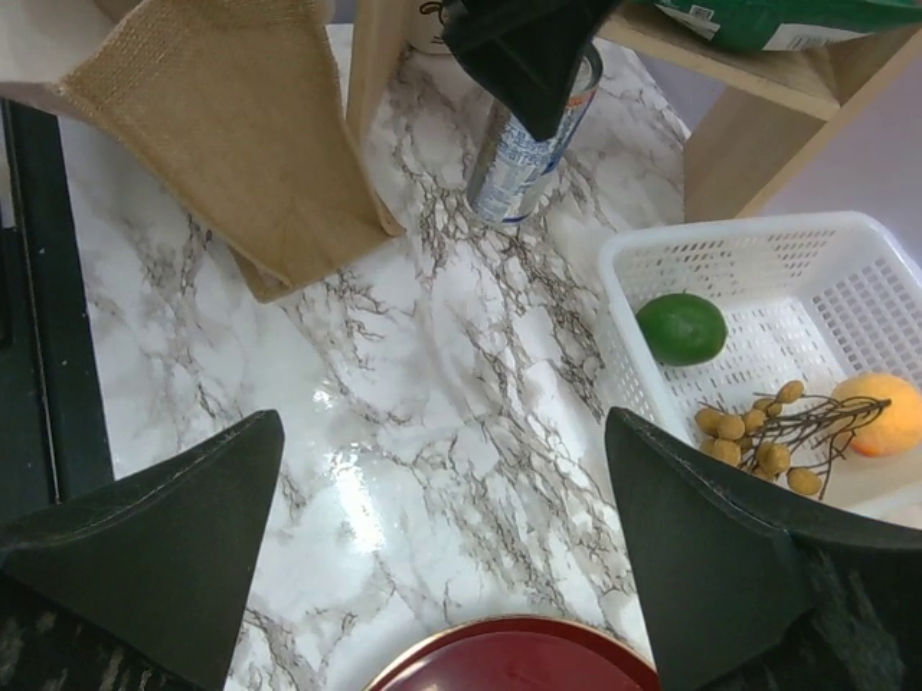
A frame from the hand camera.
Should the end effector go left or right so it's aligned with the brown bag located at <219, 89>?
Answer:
That's left.
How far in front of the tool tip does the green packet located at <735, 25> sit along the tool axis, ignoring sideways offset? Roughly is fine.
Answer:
34 centimeters or so.
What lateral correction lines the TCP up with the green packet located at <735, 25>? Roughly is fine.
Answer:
20 centimeters right or so.
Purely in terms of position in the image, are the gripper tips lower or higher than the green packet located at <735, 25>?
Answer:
The gripper tips are lower in the image.
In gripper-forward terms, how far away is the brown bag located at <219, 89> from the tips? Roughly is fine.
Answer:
Approximately 23 centimeters.
